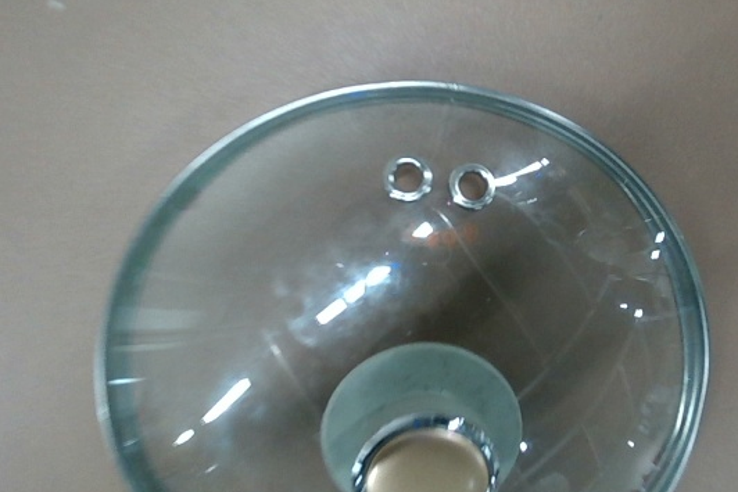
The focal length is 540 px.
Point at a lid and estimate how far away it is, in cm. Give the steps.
Pixel: (407, 312)
Edge pixels: (99, 356), (706, 356)
Size in the image = 706 - 99 = 607 px
Actual size ≈ 23.9 cm
Distance = focal length × actual size / size in the image = 540 × 23.9 / 607 = 21.3 cm
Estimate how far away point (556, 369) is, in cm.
21.9
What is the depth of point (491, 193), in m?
0.20
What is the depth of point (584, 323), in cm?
21.5
